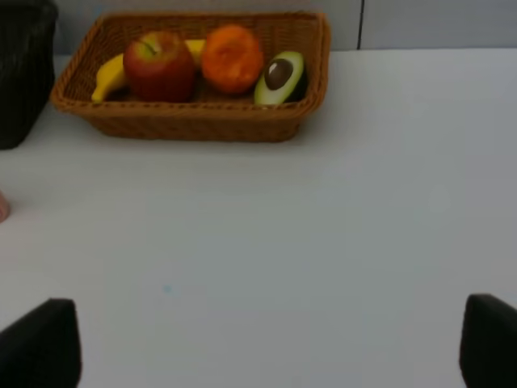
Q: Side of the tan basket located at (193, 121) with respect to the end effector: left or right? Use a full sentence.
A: In the photo, the tan basket located at (193, 121) is found to the left of the gripper.
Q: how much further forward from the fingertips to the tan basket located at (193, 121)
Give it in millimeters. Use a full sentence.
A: The axial distance from the jaws to the tan basket located at (193, 121) is 407 mm.
